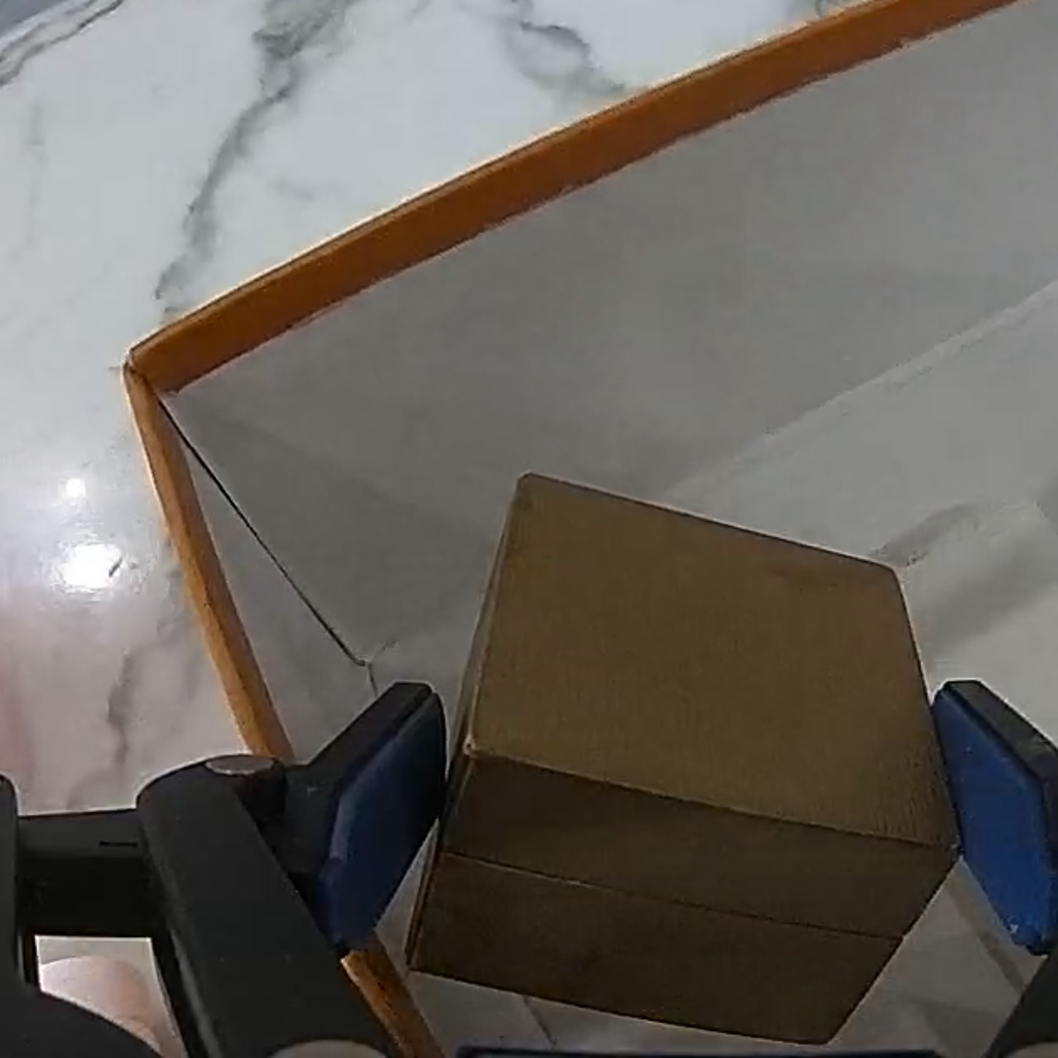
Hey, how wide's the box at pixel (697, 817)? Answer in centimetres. ~5.4 cm
